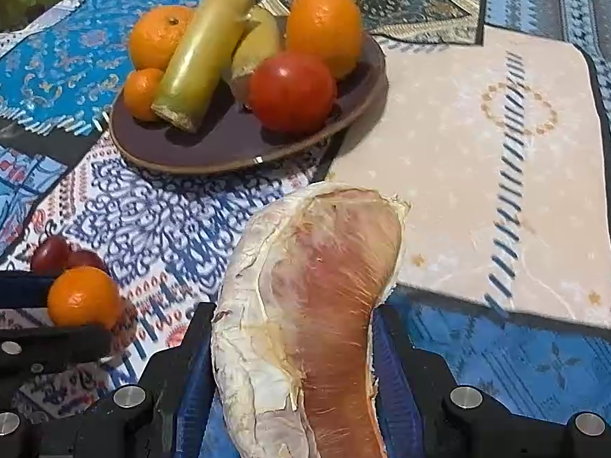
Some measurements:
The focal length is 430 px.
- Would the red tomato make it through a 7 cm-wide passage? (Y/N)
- Y.
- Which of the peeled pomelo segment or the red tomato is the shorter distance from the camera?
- The peeled pomelo segment.
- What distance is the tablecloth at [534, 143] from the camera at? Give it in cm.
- About 22.7 cm.
